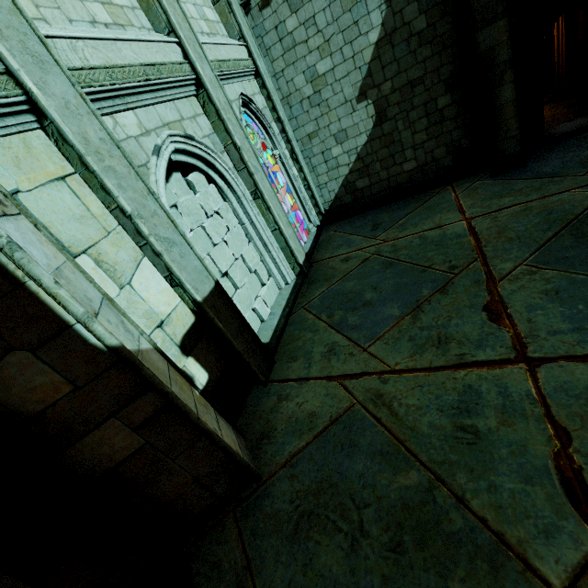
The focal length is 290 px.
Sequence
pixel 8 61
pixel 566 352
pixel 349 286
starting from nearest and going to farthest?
pixel 8 61
pixel 566 352
pixel 349 286

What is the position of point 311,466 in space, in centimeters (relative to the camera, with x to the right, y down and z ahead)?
(23, 219, 375)

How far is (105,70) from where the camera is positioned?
3.85 m

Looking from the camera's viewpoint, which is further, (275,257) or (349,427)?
(275,257)

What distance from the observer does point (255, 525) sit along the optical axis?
3494mm

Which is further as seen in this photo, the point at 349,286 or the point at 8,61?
the point at 349,286

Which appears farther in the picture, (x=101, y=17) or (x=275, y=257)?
(x=275, y=257)

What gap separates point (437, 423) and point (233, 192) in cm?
570

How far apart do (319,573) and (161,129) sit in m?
6.28

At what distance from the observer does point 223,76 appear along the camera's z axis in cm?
652

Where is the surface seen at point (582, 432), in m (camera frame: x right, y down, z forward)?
(2.76, 1.33, 2.82)

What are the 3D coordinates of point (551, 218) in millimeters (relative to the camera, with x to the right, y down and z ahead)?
(4691, -1380, 5352)

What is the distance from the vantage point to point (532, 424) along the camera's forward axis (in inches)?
120

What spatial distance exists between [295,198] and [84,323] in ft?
25.9

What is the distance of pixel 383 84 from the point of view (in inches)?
306

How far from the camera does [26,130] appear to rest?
3.08m

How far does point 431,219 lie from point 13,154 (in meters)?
7.60

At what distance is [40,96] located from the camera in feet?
9.77

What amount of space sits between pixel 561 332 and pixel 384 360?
2197mm

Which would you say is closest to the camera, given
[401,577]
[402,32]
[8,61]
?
[401,577]

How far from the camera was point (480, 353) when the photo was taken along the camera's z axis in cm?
391

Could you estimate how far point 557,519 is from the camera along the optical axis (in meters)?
2.45

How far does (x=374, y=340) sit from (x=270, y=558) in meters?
3.17
